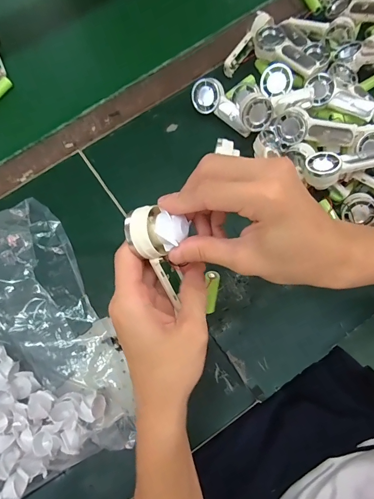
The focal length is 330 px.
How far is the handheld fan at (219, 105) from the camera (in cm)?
44.4
